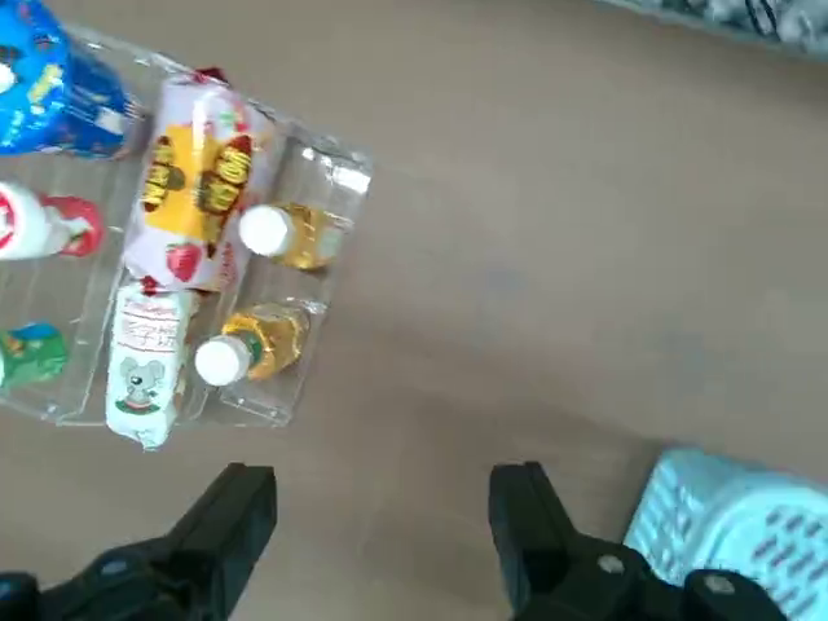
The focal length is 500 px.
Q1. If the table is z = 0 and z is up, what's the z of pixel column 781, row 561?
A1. 18.0 centimetres.

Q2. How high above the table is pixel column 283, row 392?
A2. 0.0 centimetres.

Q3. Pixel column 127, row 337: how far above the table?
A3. 17.1 centimetres.

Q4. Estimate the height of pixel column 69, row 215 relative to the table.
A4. 18.4 centimetres.

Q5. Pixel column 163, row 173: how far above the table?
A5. 17.6 centimetres.

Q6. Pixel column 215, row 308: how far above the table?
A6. 8.6 centimetres.

